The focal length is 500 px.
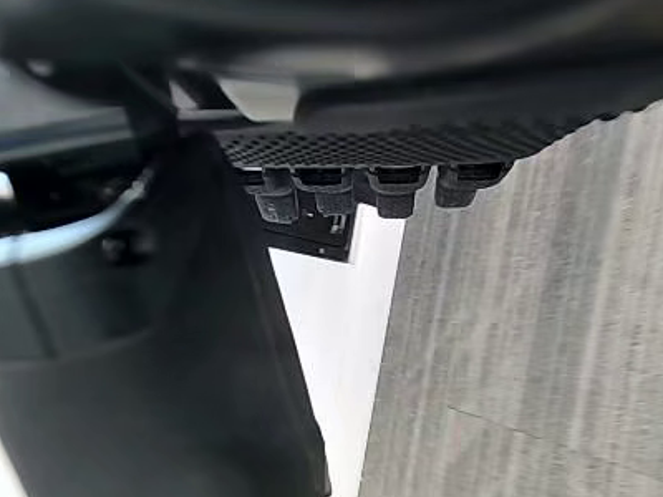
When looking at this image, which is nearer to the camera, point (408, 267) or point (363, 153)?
point (363, 153)

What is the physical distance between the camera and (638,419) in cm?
56.0

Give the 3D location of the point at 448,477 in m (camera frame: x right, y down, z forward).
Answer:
(0.178, 0.354, 0.730)

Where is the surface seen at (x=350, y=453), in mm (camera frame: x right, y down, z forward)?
(30, 354, 832)

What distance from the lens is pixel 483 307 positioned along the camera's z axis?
2.433 feet

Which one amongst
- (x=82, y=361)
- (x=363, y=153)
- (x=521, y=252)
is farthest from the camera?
(x=521, y=252)

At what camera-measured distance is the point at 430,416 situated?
0.774 m

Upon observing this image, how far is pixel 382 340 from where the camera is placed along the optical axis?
0.868 m

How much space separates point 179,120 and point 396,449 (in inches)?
32.85

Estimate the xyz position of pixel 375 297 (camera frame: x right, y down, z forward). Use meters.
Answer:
(0.073, 0.085, 0.850)

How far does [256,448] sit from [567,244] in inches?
27.16

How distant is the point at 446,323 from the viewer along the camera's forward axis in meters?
0.785

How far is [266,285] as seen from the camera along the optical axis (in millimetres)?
64

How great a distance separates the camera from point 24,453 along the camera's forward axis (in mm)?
53

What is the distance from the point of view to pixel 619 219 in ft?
2.046

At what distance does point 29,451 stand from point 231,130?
4.5 centimetres

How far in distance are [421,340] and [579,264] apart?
10.89 inches

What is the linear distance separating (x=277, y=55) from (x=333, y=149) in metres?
0.033

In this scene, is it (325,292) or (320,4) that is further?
(325,292)

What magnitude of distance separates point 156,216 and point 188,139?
0.012 m

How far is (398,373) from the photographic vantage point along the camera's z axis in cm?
83.5

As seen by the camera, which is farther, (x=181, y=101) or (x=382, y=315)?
(x=382, y=315)

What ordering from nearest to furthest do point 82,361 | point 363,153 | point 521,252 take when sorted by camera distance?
point 82,361, point 363,153, point 521,252
